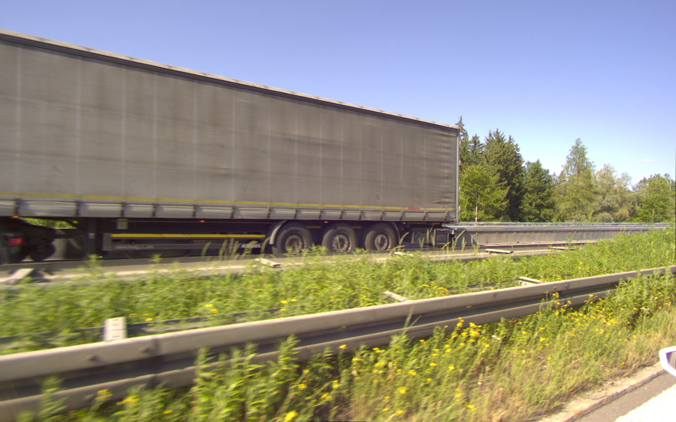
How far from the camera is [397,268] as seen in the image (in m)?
3.88

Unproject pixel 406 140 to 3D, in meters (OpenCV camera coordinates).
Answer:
(1.90, -2.02, 9.93)

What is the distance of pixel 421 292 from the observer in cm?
332

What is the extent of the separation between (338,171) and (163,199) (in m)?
4.02

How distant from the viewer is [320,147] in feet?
28.1

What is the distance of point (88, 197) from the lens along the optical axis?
621 centimetres

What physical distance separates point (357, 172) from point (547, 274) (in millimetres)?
5504

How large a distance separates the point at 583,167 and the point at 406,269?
140 ft

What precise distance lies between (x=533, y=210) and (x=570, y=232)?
178 ft

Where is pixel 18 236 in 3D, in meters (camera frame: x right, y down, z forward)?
(-5.79, 0.40, 6.24)

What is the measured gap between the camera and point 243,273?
10.5 ft

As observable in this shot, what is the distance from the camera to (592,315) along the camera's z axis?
377cm

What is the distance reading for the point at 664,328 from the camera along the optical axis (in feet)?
13.5

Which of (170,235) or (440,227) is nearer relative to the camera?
(170,235)

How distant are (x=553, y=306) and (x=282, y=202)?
587 centimetres

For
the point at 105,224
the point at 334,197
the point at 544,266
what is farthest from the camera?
the point at 334,197

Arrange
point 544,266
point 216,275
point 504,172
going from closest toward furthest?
point 216,275 < point 544,266 < point 504,172

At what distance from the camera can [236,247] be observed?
125 inches

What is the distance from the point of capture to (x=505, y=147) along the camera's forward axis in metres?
70.1

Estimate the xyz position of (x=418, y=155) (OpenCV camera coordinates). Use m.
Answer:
(2.29, -1.64, 10.25)

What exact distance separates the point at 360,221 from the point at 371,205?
66 cm

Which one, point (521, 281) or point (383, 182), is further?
point (383, 182)

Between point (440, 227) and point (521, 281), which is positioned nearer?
point (521, 281)
